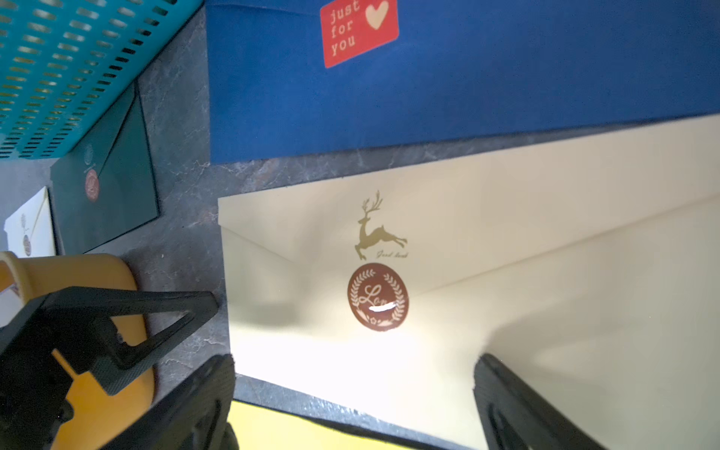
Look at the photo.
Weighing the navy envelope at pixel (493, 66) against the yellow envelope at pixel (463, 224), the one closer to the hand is the yellow envelope.
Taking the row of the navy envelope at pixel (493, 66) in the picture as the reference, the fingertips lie below it.
